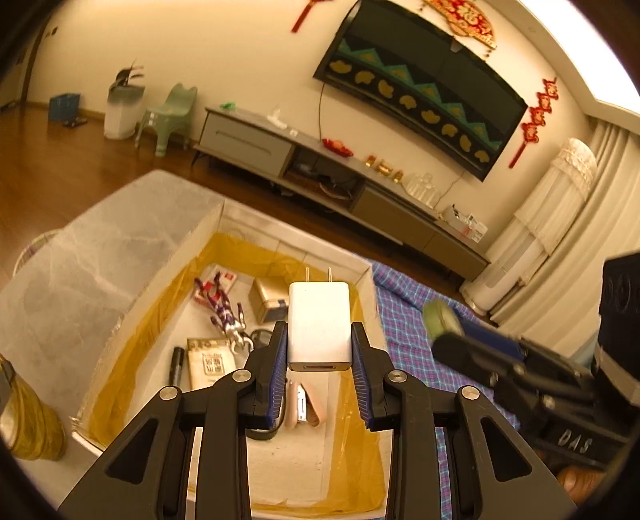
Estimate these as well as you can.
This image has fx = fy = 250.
1. Compare the box near (169, 275) with the spot at (270, 292): which one is closer to the camera?
box near (169, 275)
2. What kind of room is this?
a living room
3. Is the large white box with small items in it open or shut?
open
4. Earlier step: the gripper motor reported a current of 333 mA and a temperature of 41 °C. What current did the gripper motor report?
333 mA
5. If I'm looking through this camera, how far away is the spot at (318, 233)? I need it in meters. Leave out the unit.
1.58
6. what is distance between the box near (169, 275) and the white charger near (318, 324)
I need it in meters. Leave out the unit.
0.17
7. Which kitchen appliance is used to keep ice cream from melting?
a freezer
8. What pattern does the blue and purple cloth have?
checked
9. How far is the white charger near (318, 324) from where the picture was taken? I need it in meters. Leave out the unit.
0.11
